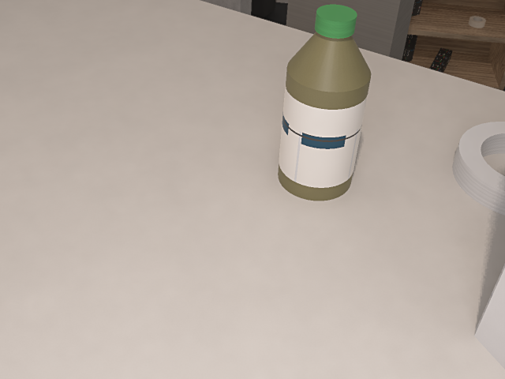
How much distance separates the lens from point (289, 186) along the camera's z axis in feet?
1.760

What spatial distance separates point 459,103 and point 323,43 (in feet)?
0.873

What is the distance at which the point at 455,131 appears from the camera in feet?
2.046

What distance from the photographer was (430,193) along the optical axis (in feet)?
1.798

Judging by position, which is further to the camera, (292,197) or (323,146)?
(292,197)

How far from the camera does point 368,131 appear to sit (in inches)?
24.30

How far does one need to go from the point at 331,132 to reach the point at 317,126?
0.041 feet

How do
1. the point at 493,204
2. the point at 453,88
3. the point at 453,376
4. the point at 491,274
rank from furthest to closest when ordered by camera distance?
the point at 453,88 > the point at 493,204 > the point at 491,274 > the point at 453,376

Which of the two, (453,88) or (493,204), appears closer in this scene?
(493,204)

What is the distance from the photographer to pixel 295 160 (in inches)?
20.29

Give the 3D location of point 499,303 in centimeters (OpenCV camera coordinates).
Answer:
(15.9, 7.3, 39.9)

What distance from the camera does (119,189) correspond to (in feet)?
1.755

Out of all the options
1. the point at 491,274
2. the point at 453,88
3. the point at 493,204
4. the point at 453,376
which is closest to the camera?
the point at 453,376

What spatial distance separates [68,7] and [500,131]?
1.816ft

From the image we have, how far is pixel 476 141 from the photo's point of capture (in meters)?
0.569

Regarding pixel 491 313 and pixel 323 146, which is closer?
pixel 491 313

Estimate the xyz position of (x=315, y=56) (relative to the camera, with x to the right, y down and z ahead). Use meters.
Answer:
(0.047, -0.100, 0.464)

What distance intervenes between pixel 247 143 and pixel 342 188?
11.0 cm

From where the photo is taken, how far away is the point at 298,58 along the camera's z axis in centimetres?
47.7

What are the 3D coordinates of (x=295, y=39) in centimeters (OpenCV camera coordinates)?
(5.3, -18.5, 76.3)

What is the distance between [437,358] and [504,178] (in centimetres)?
19.1

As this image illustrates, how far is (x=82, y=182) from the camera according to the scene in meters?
0.539

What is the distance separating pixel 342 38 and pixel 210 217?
6.99 inches
